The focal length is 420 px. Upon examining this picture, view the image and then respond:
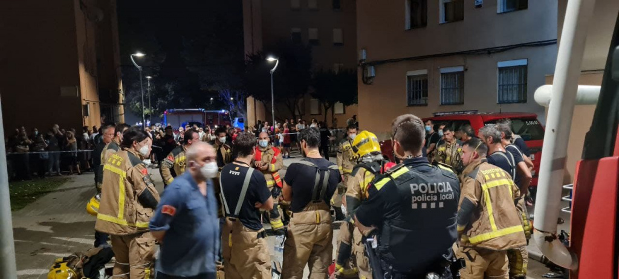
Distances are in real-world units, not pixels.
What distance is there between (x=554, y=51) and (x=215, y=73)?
4097cm

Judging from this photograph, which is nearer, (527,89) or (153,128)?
(527,89)

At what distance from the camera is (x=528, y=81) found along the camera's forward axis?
14.6 meters

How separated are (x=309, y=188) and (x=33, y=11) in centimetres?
2043

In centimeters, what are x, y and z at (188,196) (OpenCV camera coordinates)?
(-95, 45, 329)

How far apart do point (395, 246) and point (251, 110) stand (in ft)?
120

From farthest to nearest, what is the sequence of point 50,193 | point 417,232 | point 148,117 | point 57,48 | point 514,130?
point 148,117
point 57,48
point 50,193
point 514,130
point 417,232

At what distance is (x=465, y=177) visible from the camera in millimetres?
4254

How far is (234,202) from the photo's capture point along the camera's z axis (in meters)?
4.39

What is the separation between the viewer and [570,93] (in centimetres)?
149

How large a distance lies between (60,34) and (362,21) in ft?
47.1

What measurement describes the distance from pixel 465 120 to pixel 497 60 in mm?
7185

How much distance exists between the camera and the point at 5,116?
18.8 metres

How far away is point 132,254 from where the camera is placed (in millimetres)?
4707

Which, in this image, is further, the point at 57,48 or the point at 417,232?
the point at 57,48

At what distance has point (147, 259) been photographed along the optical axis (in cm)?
477

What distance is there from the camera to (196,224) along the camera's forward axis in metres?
3.34

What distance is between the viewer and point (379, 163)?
14.0 feet

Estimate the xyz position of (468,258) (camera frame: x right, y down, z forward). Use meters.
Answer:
(1.56, 1.18, 4.10)

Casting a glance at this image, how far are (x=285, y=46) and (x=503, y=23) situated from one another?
72.9ft

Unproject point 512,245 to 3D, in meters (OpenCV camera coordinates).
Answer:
(1.92, 1.00, 3.93)

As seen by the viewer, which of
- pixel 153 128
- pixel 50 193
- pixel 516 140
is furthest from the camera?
pixel 153 128

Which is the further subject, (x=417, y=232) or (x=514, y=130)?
(x=514, y=130)
